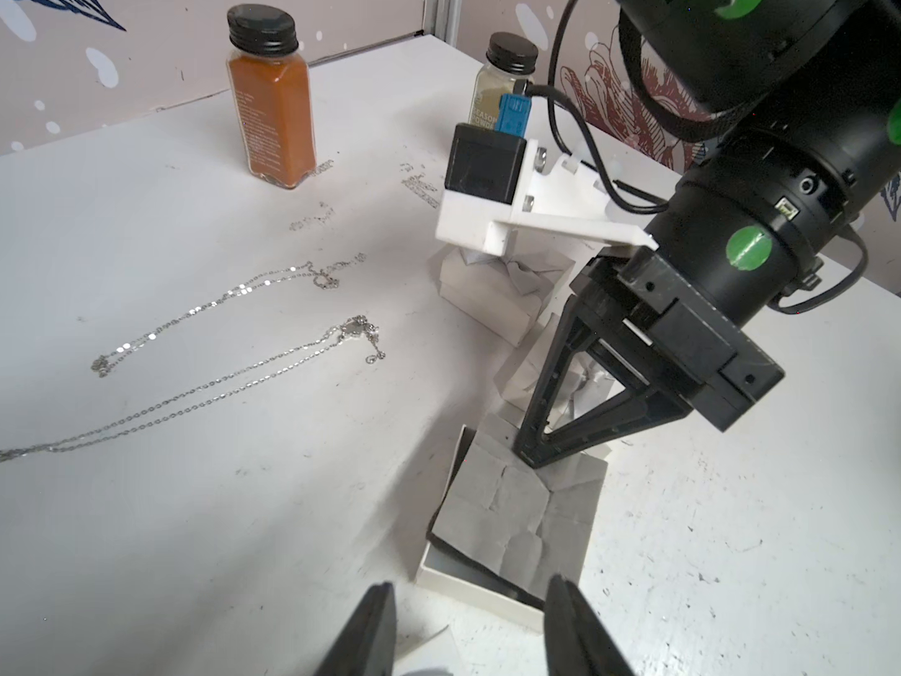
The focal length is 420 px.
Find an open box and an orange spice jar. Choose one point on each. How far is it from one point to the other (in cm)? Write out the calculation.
Open box: at (482, 583), depth ~ 19.1 cm
Orange spice jar: at (271, 108), depth ~ 29.9 cm
Difference in the image plane ~ 30.3 cm
Depth difference = 29.9 - 19.1 = 10.8 cm
Straight-line distance = sqrt(difference in the image plane**2 + depth difference**2) = sqrt(30.3**2 + 10.8**2) = 32.2 cm
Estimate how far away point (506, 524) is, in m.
0.19
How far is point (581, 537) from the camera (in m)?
0.19
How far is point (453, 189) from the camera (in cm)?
17.4
